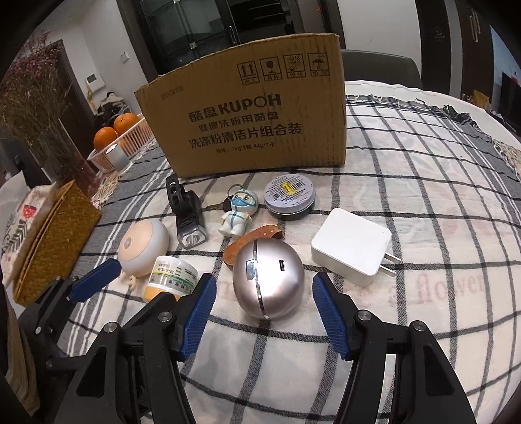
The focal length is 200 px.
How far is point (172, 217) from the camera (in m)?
0.234
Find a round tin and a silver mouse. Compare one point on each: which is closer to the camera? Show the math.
Round tin: pixel (290, 193), depth ≈ 18.3 cm
Silver mouse: pixel (268, 270), depth ≈ 13.0 cm
Depths: 13.0 < 18.3
Closer: silver mouse
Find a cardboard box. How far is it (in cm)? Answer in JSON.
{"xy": [263, 103], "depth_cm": 16.8}
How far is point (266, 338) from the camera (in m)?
0.128
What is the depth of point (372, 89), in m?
0.402
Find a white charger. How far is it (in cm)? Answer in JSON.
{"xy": [350, 245], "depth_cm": 13.4}
